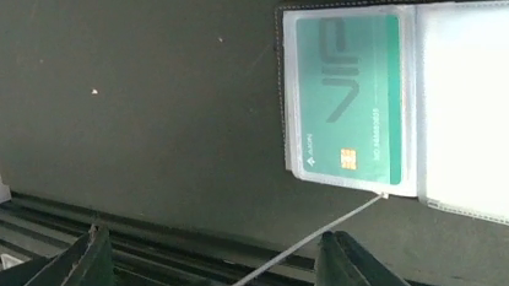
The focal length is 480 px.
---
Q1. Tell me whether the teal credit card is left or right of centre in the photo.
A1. right

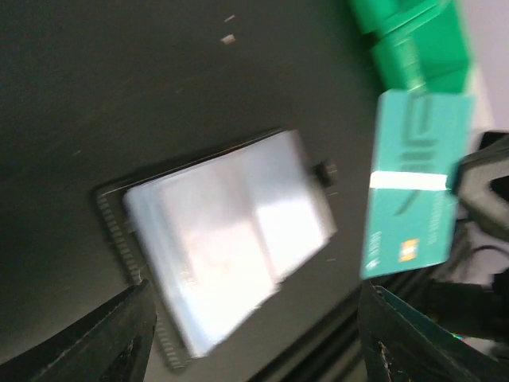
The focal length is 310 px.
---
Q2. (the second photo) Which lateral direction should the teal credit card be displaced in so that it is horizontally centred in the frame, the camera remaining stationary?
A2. left

